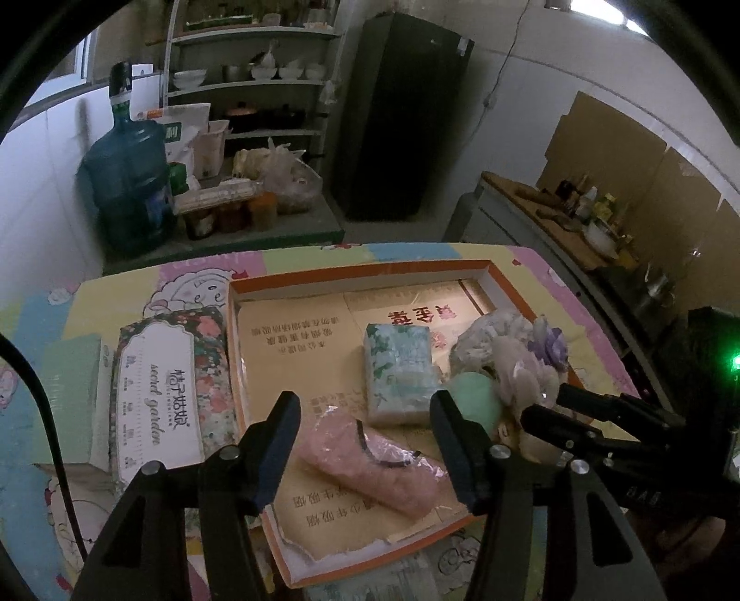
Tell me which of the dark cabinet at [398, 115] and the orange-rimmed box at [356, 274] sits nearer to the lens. The orange-rimmed box
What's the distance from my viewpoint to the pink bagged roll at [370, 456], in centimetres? 16.4 cm
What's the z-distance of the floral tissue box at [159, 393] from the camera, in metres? 0.121 m
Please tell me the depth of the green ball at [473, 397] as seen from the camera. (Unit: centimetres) 18.2 cm
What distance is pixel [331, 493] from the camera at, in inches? 6.3 in
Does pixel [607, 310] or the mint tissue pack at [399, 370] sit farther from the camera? Pixel [607, 310]
